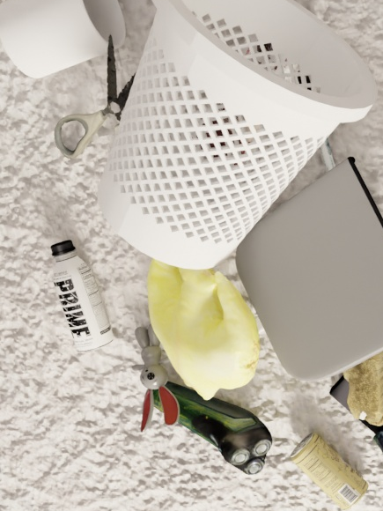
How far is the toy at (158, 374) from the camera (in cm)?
84.2
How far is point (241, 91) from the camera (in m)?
0.746
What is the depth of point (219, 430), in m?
0.816
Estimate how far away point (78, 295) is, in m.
0.829
